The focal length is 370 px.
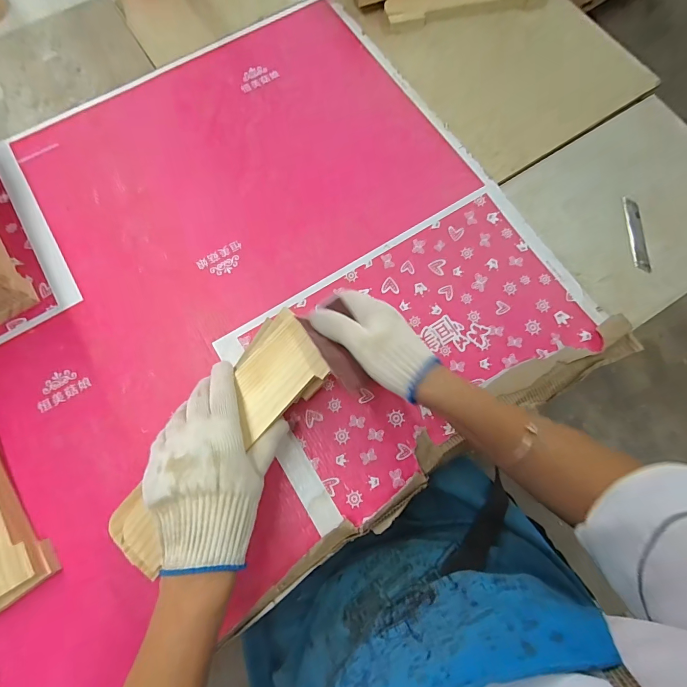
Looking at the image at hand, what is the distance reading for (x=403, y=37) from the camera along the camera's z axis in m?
0.543

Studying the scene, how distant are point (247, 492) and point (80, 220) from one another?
0.400 metres

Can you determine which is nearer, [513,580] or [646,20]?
[513,580]

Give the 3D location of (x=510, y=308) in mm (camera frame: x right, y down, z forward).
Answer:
(201, -42, 443)

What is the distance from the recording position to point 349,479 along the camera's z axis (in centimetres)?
38.8

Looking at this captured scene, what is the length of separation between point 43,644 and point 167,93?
0.649m

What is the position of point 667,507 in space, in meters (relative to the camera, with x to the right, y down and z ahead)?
(0.236, 0.120, 0.266)

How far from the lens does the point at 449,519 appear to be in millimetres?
438

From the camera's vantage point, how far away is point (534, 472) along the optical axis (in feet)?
1.044

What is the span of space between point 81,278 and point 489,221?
0.504 metres

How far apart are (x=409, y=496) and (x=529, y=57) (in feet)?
2.001

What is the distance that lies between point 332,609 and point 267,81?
0.664 m

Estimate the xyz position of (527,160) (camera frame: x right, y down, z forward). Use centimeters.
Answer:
(24.3, -24.0, 48.7)

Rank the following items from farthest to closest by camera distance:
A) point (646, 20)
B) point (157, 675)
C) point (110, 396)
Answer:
point (646, 20) > point (110, 396) > point (157, 675)

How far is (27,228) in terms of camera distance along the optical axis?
1.503ft

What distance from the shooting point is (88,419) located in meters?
0.401

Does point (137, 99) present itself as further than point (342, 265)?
Yes

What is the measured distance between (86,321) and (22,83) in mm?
367

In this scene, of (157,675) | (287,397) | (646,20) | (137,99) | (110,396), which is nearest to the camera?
(157,675)

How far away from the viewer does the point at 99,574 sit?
0.364 meters

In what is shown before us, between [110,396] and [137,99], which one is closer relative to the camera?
[110,396]

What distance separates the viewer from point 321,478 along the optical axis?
38.9 centimetres

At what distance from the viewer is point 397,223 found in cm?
47.0
